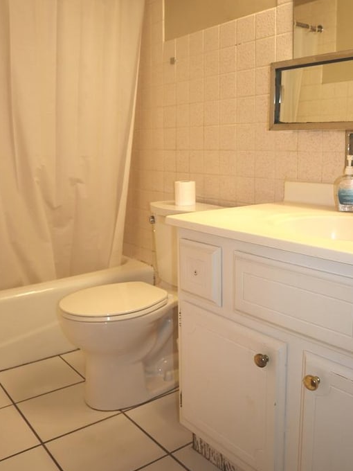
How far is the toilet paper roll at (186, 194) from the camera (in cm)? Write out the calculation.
Edges: (185, 180), (185, 208)
Physical span ≈ 11.7 cm
Apparent span = 208 − 180 = 28 px
Focal length ≈ 440 px
Distance from the camera = focal length × physical span / apparent span = 440 × 11.7 / 28 = 183.9 cm
